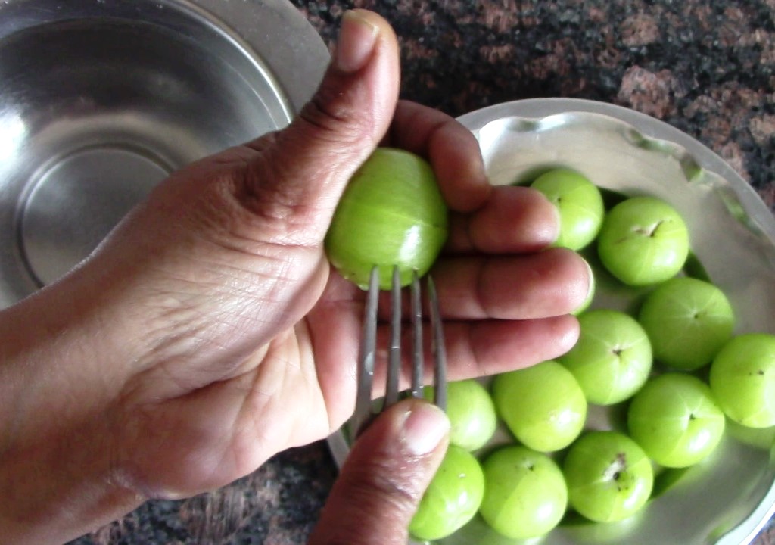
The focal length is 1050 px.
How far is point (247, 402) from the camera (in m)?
0.343
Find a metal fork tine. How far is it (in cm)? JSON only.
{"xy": [367, 355], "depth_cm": 30.0}
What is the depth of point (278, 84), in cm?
39.2
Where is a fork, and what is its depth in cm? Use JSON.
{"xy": [395, 347], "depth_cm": 30.0}
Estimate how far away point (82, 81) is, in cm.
42.6
